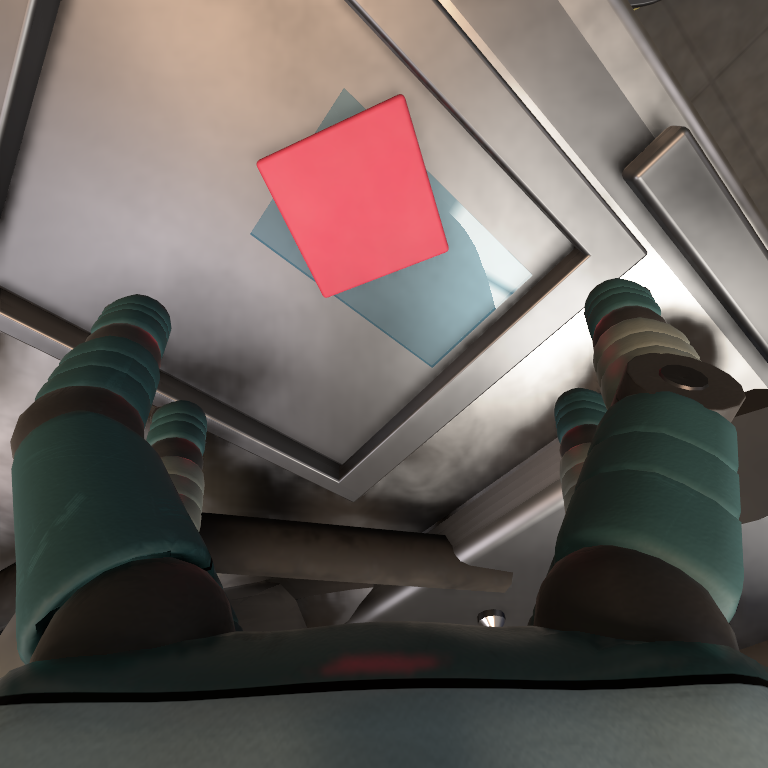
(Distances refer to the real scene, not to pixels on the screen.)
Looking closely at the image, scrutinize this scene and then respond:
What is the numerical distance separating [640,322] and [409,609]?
0.520m

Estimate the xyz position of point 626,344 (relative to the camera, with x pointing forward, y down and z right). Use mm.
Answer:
(85, -8, 50)

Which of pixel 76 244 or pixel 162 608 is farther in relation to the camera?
pixel 76 244

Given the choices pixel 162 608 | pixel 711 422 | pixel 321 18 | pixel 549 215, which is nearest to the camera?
pixel 162 608

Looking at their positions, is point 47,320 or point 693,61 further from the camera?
point 693,61

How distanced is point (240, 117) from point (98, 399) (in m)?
0.250

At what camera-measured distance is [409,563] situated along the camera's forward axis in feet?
1.460

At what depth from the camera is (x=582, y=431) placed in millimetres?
118

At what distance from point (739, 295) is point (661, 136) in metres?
0.146

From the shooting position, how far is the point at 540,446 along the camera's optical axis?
45.2 cm

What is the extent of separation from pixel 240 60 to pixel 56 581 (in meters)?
0.289

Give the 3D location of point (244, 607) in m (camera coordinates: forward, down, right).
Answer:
(0.469, 0.254, -0.159)

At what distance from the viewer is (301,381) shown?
372mm

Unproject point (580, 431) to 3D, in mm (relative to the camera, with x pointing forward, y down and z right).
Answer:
(118, 14, 56)

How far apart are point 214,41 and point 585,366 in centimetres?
37.2

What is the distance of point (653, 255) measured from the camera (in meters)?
0.329

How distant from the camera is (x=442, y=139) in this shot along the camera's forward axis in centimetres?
26.4

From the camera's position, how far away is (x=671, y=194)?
279 mm

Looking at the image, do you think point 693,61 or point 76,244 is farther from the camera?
point 693,61

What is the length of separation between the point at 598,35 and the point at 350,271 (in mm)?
207

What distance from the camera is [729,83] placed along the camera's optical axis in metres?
0.964

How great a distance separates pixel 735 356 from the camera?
0.389 metres

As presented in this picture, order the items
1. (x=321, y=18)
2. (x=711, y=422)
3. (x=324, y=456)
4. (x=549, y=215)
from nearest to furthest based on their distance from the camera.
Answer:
(x=711, y=422), (x=321, y=18), (x=549, y=215), (x=324, y=456)
